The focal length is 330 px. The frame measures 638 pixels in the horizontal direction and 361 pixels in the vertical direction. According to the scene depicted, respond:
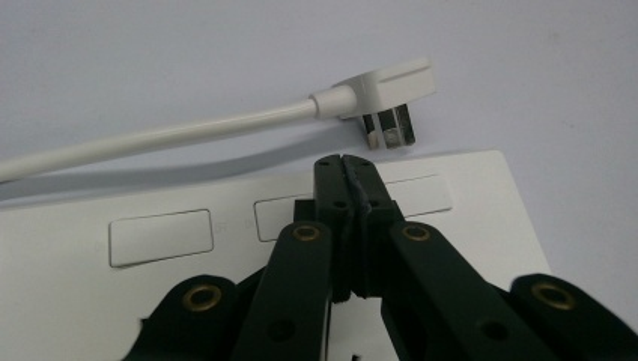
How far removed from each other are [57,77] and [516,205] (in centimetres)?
19.6

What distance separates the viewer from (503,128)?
0.570 ft

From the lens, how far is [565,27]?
21.2cm

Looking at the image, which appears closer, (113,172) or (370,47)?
(113,172)

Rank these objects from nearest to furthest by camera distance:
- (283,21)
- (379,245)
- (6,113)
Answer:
(379,245)
(6,113)
(283,21)

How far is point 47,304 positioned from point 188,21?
131 millimetres

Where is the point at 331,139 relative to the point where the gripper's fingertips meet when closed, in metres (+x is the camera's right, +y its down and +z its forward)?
(-0.004, -0.027, 0.038)

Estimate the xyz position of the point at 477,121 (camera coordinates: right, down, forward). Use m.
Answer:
(0.084, -0.032, 0.172)

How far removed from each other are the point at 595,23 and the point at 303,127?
223mm

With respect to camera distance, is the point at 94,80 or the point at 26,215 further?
the point at 94,80

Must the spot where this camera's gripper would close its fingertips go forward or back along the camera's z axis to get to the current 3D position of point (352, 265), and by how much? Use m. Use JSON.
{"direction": "back", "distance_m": 0.032}

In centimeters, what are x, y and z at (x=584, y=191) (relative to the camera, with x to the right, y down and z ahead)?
(14.0, 0.6, 17.1)

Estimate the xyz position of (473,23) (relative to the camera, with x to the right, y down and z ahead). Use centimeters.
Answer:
(9.3, -9.5, 19.6)

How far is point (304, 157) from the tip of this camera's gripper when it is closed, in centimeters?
4.0

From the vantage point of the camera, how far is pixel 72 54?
141mm

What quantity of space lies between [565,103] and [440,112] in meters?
0.09

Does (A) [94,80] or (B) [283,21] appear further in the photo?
(B) [283,21]

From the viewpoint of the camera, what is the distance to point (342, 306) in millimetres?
102

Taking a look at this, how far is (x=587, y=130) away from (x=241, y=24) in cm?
20.1

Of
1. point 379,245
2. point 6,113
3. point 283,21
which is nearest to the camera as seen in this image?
point 379,245

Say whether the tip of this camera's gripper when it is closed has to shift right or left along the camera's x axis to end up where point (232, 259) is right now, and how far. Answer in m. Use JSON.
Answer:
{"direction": "left", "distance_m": 0.037}

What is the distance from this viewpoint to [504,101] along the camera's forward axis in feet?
0.59

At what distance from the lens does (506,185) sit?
13.2cm

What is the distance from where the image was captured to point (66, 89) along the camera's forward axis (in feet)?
0.44

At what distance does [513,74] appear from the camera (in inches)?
7.42

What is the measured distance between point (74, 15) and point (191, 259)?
0.430 ft

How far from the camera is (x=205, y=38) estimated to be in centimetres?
15.6
